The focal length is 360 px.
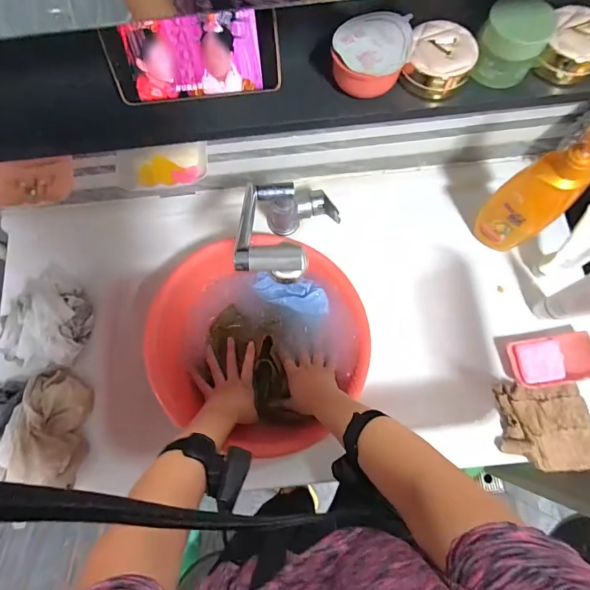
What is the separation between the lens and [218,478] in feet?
1.398

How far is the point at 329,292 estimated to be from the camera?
669 millimetres

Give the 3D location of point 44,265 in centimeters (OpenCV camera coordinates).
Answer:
(-47.5, -5.7, 67.4)

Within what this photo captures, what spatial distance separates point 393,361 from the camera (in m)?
0.767

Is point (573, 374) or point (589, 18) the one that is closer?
point (589, 18)

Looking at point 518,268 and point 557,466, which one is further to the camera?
point 518,268

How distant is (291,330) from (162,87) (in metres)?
0.419

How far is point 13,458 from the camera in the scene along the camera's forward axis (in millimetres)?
508

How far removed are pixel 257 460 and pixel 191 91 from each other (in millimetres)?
531

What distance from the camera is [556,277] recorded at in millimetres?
592

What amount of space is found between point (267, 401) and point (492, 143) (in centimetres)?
56.7

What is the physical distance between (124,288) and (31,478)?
0.323 metres

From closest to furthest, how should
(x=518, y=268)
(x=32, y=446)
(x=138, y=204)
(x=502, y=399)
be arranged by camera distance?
(x=32, y=446)
(x=502, y=399)
(x=518, y=268)
(x=138, y=204)

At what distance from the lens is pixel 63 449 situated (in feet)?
1.773

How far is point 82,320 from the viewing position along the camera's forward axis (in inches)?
23.39

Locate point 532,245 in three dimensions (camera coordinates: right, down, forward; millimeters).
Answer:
(417, -87, 638)

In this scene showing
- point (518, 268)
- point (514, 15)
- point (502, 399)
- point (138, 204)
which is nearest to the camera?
point (514, 15)

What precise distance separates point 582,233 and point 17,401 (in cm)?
89.3

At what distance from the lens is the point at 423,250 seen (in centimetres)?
74.2

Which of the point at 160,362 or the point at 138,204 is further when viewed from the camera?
the point at 138,204

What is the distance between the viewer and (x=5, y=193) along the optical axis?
52.3 centimetres

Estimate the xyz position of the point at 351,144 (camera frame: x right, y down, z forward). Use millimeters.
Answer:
(88, -236, 563)

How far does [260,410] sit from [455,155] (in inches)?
21.75
